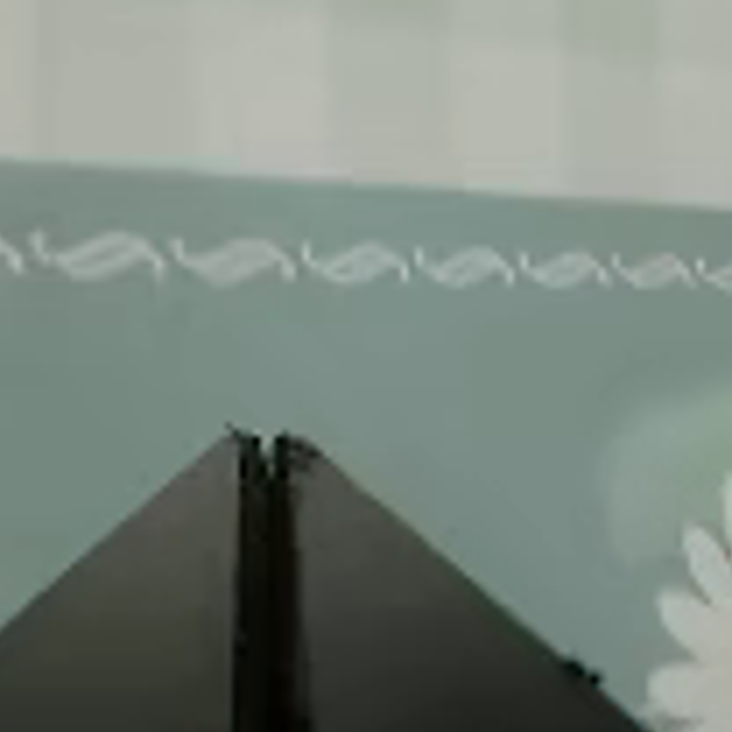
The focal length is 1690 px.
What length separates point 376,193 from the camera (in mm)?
402

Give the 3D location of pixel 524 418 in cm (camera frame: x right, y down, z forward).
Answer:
(4.0, 1.3, 43.0)

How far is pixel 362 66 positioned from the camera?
400 mm

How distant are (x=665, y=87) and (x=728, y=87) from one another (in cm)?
2.7

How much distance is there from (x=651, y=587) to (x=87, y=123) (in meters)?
0.201

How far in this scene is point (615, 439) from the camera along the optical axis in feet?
1.475

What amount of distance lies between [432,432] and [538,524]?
0.042 metres

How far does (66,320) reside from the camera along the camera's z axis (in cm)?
34.9

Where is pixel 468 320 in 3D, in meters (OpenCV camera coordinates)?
(0.025, -0.011, 0.419)

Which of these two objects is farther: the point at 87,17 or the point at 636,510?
the point at 636,510

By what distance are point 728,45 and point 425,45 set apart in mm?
115

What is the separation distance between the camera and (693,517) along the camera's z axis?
1.533 ft

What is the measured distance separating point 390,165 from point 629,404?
0.099 m

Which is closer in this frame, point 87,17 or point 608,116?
point 87,17

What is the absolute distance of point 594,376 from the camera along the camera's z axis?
0.446m

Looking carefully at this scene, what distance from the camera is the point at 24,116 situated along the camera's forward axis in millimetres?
343

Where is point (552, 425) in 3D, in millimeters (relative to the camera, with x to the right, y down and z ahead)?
(47, 15, 436)

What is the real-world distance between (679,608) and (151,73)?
8.20 inches

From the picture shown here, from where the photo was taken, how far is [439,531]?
41.1 centimetres

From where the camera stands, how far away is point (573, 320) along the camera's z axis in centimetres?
44.1
